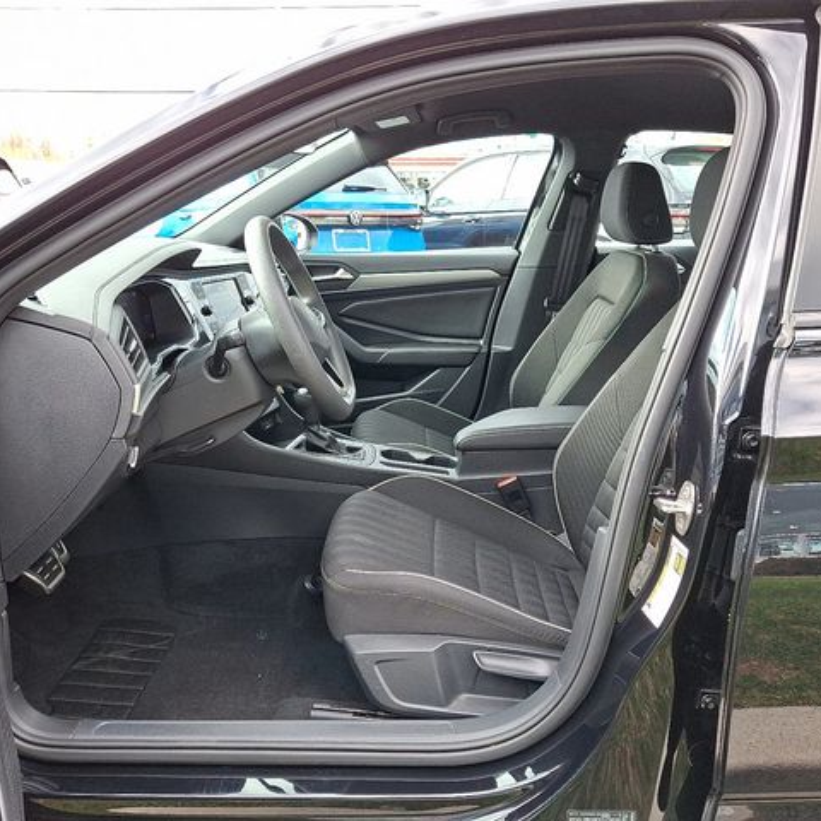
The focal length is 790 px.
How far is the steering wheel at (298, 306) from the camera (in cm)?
134.4
